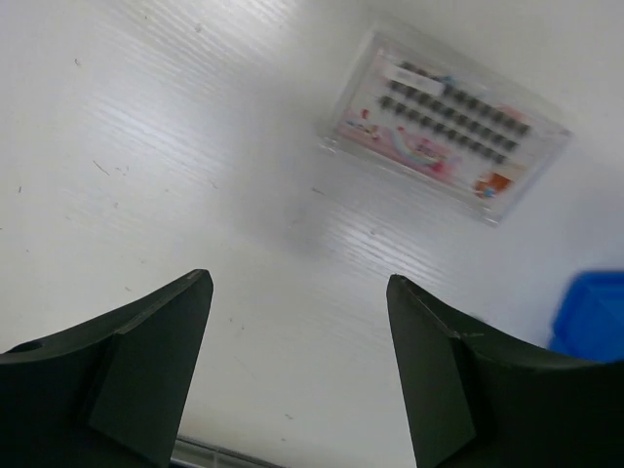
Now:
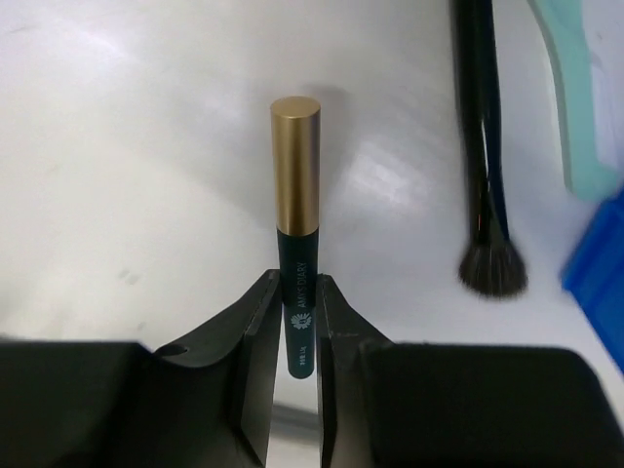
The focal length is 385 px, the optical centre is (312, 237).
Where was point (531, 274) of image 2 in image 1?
hidden
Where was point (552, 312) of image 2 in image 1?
hidden
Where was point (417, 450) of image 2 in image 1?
on the gripper
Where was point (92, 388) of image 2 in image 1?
on the gripper
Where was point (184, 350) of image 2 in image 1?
on the gripper
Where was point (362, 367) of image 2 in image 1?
on the gripper
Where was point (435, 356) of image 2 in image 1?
on the gripper
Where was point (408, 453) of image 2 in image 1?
on the gripper
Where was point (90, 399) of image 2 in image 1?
on the gripper
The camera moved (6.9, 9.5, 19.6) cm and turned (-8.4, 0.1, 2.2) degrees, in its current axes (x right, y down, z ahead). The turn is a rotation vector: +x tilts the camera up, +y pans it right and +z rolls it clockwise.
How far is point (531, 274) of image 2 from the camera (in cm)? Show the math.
Match in image 1: hidden, so can't triangulate
Depth by eye ≈ 17.8 cm
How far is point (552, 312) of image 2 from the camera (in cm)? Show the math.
Match in image 1: hidden, so can't triangulate
Depth by eye ≈ 19.7 cm
